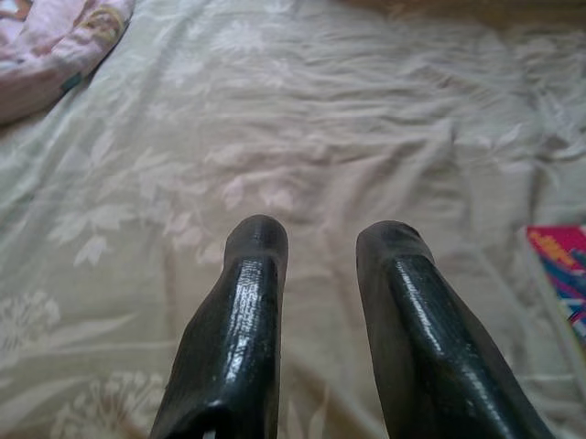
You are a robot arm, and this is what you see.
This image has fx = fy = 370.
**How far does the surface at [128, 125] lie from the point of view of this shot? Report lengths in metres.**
0.431 metres

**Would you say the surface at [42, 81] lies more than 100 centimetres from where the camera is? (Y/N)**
N

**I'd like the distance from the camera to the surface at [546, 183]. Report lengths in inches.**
14.6 inches

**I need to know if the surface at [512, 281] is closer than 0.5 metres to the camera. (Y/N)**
Y

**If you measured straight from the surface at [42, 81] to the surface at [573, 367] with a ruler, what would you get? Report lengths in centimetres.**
60.4 centimetres

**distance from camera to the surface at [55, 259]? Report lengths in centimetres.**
32.5 centimetres

